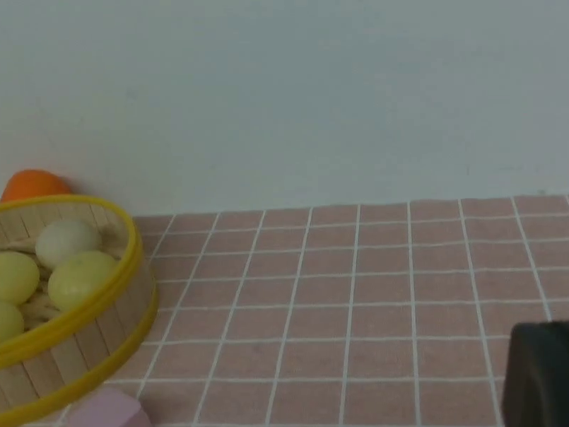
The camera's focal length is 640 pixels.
Question: What depth would a depth sensor at the camera report for the basket near (8, 355)?
Options: 0.414 m | 0.292 m
Answer: 0.414 m

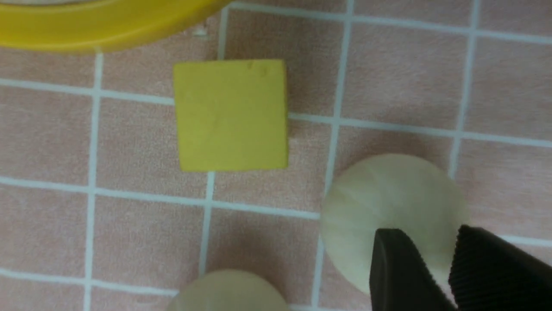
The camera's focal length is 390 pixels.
Question: What depth would a depth sensor at the camera report for the yellow block near (231, 115)?
Options: 0.108 m | 0.232 m | 0.500 m
Answer: 0.108 m

